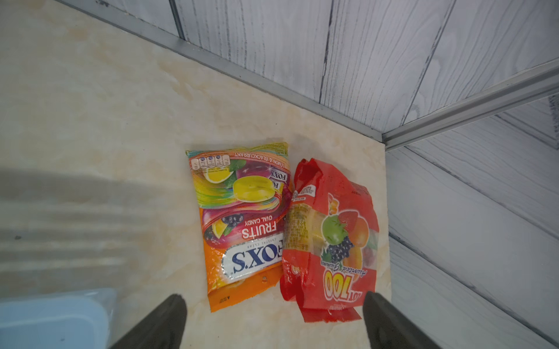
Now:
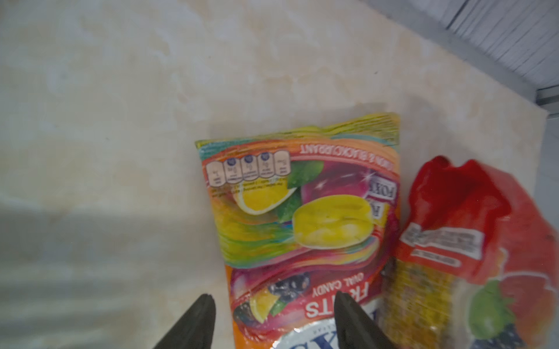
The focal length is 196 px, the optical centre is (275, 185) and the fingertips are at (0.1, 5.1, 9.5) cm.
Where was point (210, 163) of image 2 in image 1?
[193, 159]
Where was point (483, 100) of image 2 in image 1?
[341, 137]
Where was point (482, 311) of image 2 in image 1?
[331, 230]
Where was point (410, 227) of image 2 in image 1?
[294, 192]
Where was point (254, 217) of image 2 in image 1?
[214, 184]
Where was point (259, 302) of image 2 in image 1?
[217, 226]
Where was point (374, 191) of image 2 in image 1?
[274, 176]
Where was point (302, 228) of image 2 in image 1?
[237, 191]
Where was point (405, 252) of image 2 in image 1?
[290, 203]
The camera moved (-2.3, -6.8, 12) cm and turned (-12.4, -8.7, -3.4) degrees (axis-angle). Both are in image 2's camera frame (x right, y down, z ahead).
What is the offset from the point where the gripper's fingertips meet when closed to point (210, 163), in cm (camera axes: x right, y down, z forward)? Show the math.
Match in image 1: (193, 159)
Lens distortion: small
Corrected for the turn = (193, 159) rotated by (12.4, 8.7, 3.4) degrees = (226, 112)
Disparity in y = 112 - 163 = -51 px
Pixels from centre = 112 - 185 = -73 px
Depth = (focal length * move down - pixels from centre * move ahead) / disparity = (196 * (-6.8) - (-73) * 12) / (-51) = (-1332.8 - (-876)) / (-51) = -456.8 / (-51) = 9.0 cm
Right of the camera = (x - centre x) * depth / focal length = (210 - 275) * 9.0 / 196 = -3.0 cm
Down from the camera = (y - centre y) * depth / focal length = (163 - 185) * 9.0 / 196 = -1.0 cm
Offset = (right, down, depth) - fingertips = (-3.0, -1.0, 9.0) - (0.1, 5.1, 9.5) = (-3.1, -6.1, -0.5) cm
If I closed now, would that point be between the fingertips? no
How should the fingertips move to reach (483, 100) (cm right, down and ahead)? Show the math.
Match in image 1: (341, 137)
Lens distortion: small
Corrected for the turn = (341, 137) rotated by (12.4, 8.7, 3.4) degrees = (388, 89)
Disparity in x = 388 - 483 = -95 px
Pixels from centre = 388 - 275 = 113 px
Depth = (focal length * move right - pixels from centre * move ahead) / disparity = (196 * (-2.3) - 113 * 12) / (-95) = (-450.8 - 1356) / (-95) = -1806.8 / (-95) = 19.0 cm
Right of the camera ≈ 20.2 cm
Down from the camera ≈ -7.8 cm
Offset = (right, down, depth) - fingertips = (20.2, -7.8, 19.0) - (0.1, 5.1, 9.5) = (20.1, -12.9, 9.5) cm
If I closed now, would that point be between the fingertips? no
